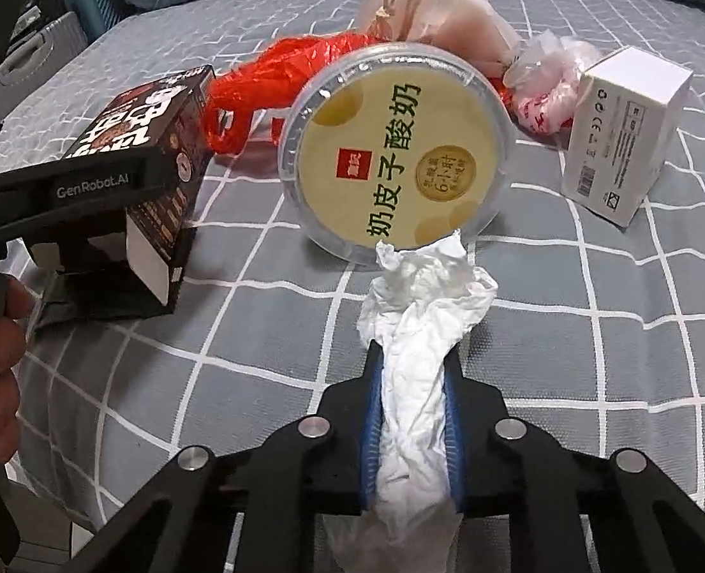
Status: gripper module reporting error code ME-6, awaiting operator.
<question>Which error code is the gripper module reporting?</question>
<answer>ME-6</answer>
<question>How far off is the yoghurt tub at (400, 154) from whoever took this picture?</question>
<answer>5.1 in</answer>
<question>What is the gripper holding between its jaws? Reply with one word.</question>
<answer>Tissue</answer>
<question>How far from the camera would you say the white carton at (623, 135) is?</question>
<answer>4.9 in</answer>
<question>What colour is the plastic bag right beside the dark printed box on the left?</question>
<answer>The plastic bag is red.</answer>
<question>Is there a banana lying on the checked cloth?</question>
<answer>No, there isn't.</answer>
